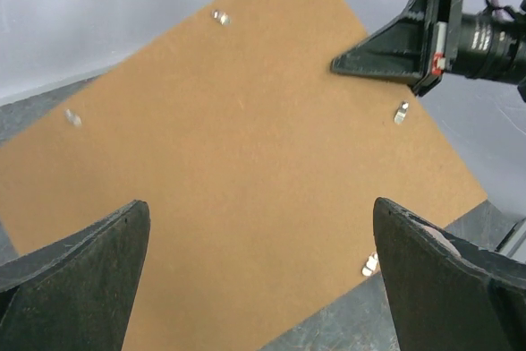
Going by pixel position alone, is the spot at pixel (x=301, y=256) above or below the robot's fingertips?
Below.
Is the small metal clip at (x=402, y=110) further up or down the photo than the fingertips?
Up.
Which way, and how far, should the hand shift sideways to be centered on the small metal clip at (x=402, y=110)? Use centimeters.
12.9 cm right.
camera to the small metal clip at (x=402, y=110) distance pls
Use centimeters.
35.4 cm.
